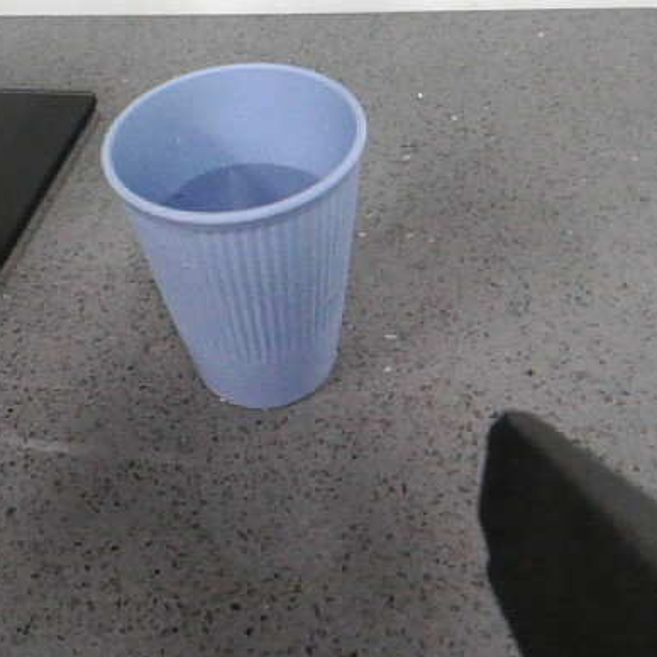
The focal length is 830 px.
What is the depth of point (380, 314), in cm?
33.9
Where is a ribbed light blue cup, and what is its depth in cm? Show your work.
Pixel: (231, 163)
Opposite edges: (203, 380), (244, 64)
Apparent size = sqrt((244 - 203)**2 + (380 - 64)**2) = 319 px
Real size ~ 11.6 cm
Depth = focal length * real size / apparent size = 830 * 11.6 / 319 = 30.2 cm
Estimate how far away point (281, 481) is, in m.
0.289
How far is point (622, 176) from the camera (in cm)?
38.3
